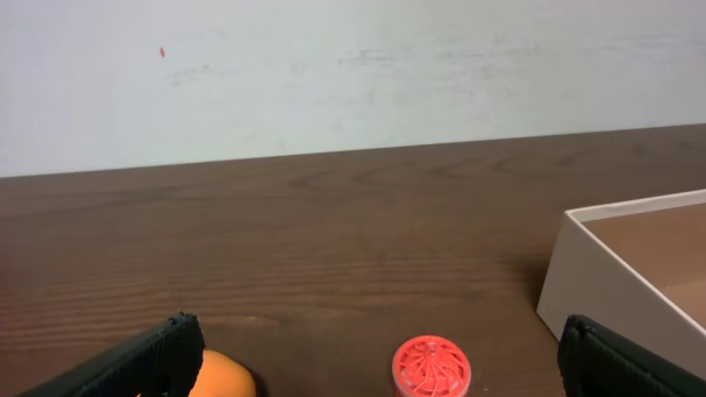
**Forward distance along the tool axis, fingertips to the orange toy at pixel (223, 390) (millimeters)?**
72 millimeters.

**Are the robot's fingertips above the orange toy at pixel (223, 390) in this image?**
Yes.

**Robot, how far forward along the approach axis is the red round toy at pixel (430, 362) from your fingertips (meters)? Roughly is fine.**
0.11 meters.

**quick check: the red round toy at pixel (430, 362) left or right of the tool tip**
Right.

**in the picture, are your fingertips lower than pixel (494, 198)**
Yes.

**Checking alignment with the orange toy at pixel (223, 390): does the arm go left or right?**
Left.

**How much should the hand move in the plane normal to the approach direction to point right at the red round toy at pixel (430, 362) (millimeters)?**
Right: 38 millimeters, down: 135 millimeters.

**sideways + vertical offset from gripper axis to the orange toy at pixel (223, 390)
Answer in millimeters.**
Left: 85 millimeters, down: 117 millimeters.

